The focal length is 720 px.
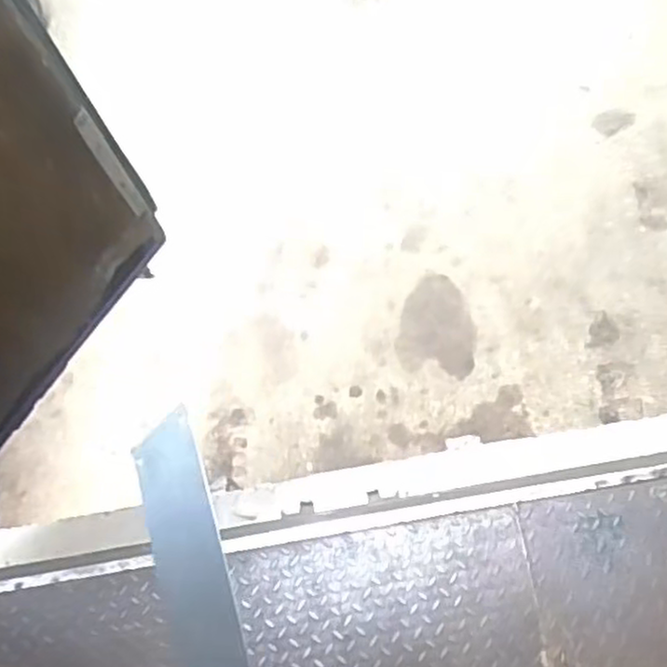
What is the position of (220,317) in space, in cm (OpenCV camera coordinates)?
(-36.2, -3.9, 253.5)

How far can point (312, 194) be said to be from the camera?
2.752 metres

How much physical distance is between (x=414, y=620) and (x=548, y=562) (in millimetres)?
267

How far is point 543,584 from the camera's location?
1.204m

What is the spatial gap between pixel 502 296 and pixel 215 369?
98.7 centimetres

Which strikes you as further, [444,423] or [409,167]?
[409,167]

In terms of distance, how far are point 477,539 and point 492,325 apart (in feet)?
4.019

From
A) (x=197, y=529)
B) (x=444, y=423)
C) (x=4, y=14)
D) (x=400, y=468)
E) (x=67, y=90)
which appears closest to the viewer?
(x=197, y=529)

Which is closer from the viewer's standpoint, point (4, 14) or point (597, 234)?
point (4, 14)

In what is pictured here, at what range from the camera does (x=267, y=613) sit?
4.169 feet

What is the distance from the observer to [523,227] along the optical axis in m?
2.467

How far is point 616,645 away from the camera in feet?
3.701

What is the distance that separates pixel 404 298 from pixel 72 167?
1340mm

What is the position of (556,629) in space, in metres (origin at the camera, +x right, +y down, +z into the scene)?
(0.393, 0.520, 1.163)

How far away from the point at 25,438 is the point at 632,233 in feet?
6.942

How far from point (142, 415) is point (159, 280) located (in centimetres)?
45.5

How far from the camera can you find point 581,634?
1.150m

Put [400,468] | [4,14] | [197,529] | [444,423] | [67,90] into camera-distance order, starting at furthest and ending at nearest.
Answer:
[444,423] > [400,468] > [67,90] > [4,14] > [197,529]

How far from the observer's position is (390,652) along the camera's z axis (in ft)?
3.932

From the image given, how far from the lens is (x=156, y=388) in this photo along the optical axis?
7.999 feet

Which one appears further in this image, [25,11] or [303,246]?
[303,246]

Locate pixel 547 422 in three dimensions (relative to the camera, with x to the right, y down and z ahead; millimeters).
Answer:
(687, 282, 2213)

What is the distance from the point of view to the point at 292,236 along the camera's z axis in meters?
2.641
